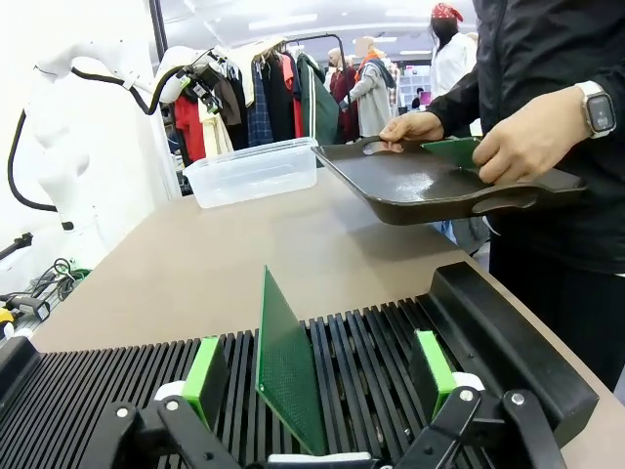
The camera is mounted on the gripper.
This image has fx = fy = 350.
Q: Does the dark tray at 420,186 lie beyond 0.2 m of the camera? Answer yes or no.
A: yes
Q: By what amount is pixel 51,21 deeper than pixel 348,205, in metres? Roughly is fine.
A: 0.72 m
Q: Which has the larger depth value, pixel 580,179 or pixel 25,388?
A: pixel 580,179
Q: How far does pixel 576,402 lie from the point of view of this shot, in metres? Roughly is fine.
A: 0.13 m
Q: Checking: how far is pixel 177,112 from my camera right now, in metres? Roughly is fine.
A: 2.00 m
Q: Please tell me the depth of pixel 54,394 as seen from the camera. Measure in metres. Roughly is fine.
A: 0.23 m
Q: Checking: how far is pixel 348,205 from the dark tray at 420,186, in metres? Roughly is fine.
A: 0.21 m
